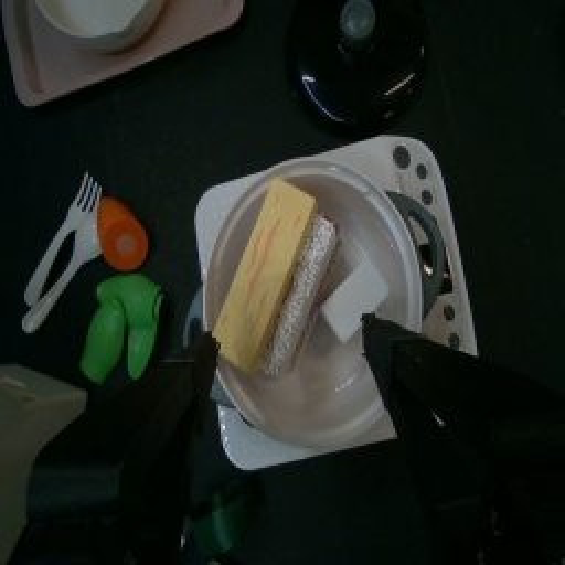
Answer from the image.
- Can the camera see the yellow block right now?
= Yes
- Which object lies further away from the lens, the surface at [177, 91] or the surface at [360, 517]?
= surface at [177, 91]
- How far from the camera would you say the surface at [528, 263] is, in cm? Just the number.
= 29.2
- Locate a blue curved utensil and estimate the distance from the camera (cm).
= Blue curved utensil not visible
